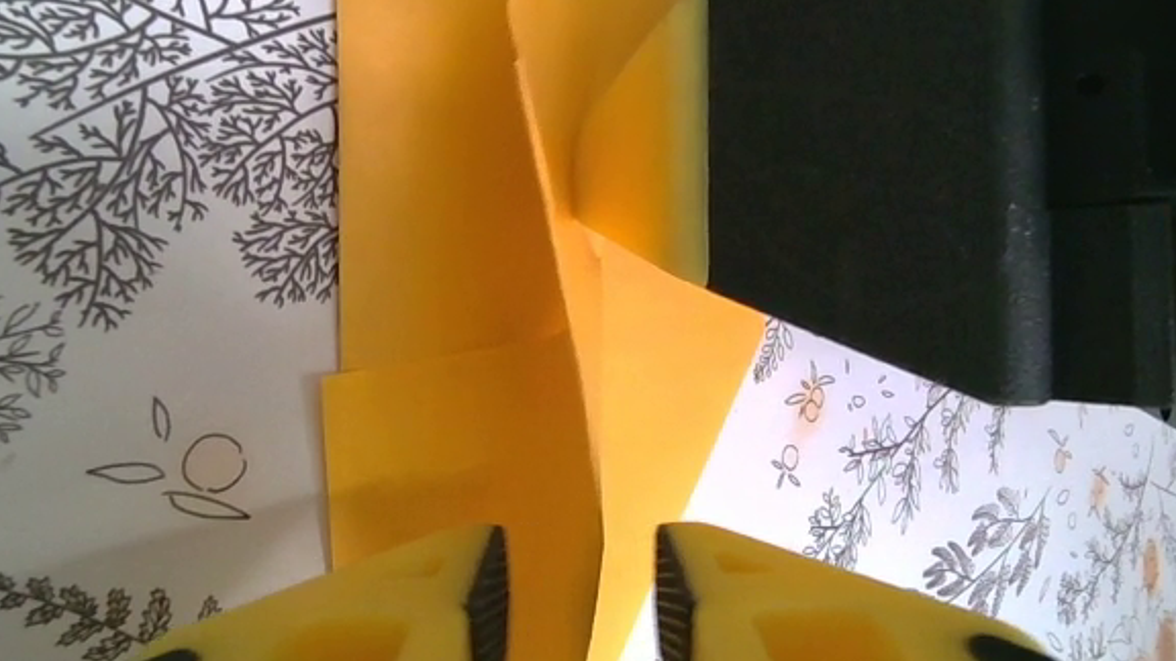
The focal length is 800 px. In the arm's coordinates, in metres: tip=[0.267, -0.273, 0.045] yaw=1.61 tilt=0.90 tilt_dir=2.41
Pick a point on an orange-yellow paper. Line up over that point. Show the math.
Orange-yellow paper: at (533, 382)
Going straight down, the gripper lands at: (445, 525)
Gap right in the image ~ 0.015 m
Gap up in the image ~ 0.020 m
Image right, in the arm's axes = (cos(yaw), sin(yaw)) = (cos(1.61), sin(1.61)) = (-0.039, 0.999)
Image up, in the arm's axes = (-sin(yaw), cos(yaw)) = (-0.999, -0.039)
Move = gap right * image right + gap up * image up = 0.015 * (-0.039, 0.999) + 0.020 * (-0.999, -0.039) = (-0.021, 0.014) m
Goal = tip + move = (0.267, -0.273) + (-0.021, 0.014) = (0.246, -0.259) m
Length of the move = sqrt((-0.021)**2 + 0.014**2) = 0.025 m
Lined up before moving (within 0.02 m)? 0.025 >= 0.02, so no
